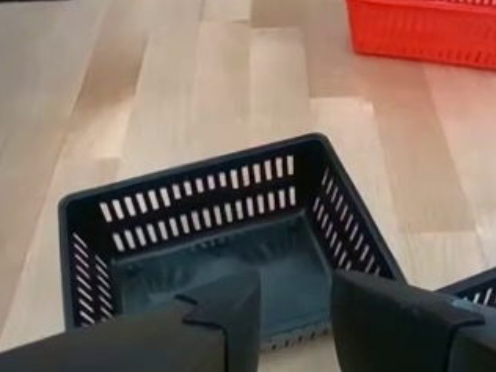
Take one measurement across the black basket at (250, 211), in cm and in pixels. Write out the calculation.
Physical size ~ 15.5 cm
Edge pixels: (64, 298), (372, 221)
Size in the image = sqrt((372 - 64)**2 + (298 - 221)**2) = 317 px
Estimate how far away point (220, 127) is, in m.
0.386
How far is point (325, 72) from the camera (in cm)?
42.0
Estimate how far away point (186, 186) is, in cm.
29.1
